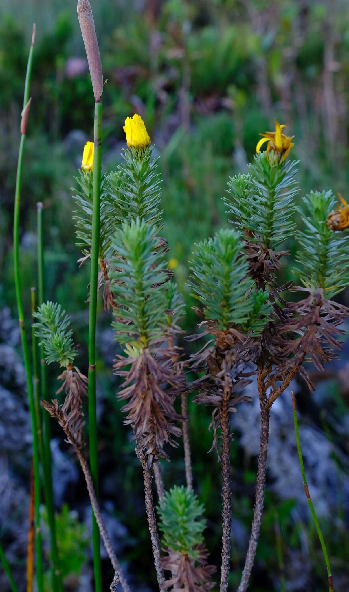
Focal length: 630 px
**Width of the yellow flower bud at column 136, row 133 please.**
approximately 1.0 cm

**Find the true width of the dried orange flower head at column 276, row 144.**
approximately 1.7 cm

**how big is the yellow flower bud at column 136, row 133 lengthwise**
approximately 1.6 cm

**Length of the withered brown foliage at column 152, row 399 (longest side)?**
approximately 5.3 cm

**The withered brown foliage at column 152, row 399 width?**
approximately 3.0 cm

